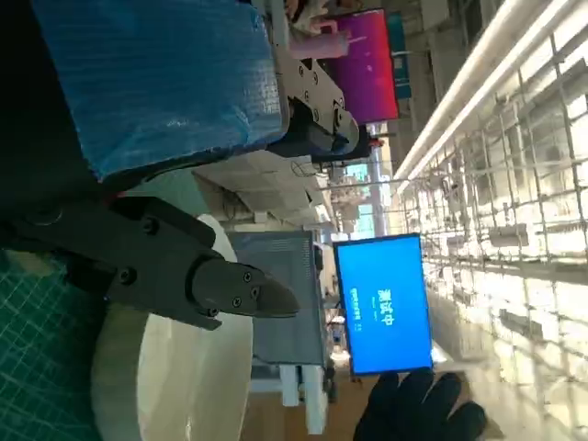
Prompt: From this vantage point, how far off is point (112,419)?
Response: Around 0.8 ft

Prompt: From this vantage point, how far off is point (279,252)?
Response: Around 4.0 ft

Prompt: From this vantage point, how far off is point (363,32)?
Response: Around 5.2 ft

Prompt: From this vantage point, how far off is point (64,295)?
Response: Around 0.8 ft

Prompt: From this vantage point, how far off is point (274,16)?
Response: Around 4.4 ft

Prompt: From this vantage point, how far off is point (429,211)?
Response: Around 16.1 ft

